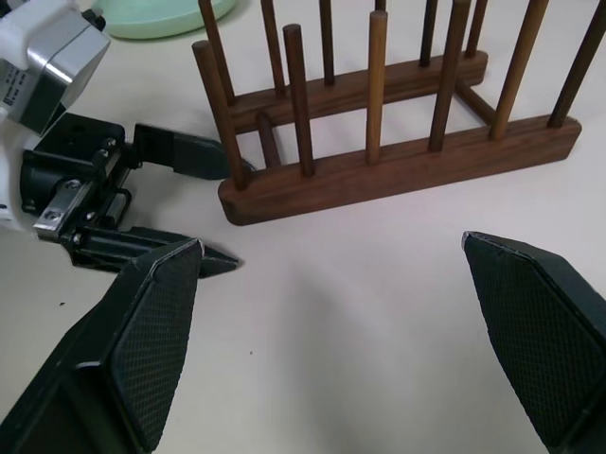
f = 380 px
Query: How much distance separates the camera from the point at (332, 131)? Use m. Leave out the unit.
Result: 0.270
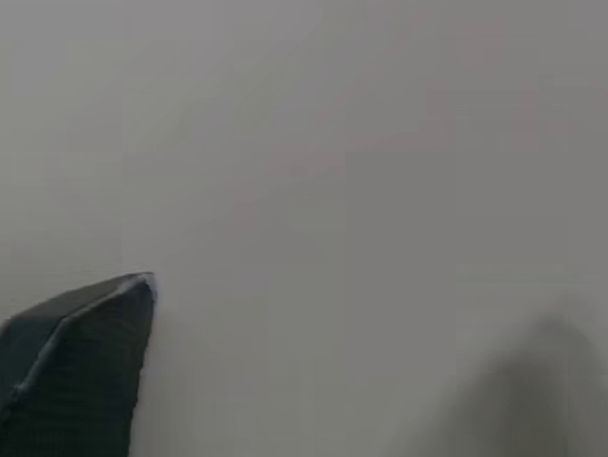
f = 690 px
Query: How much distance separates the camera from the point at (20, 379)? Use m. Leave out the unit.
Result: 0.066
